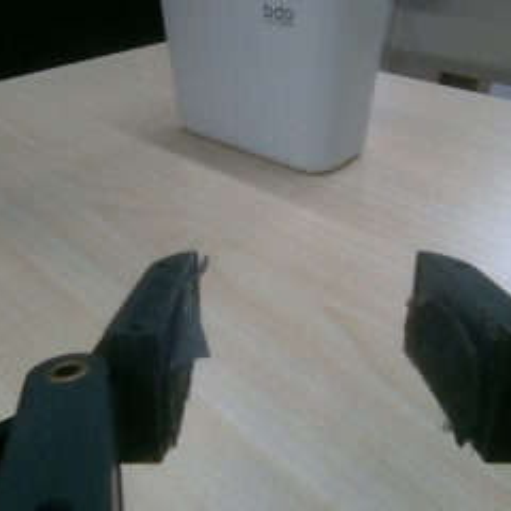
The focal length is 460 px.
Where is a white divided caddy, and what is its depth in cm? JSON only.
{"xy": [275, 58], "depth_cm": 26.7}
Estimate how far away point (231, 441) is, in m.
0.156
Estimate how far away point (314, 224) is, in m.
0.258
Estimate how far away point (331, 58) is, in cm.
25.5
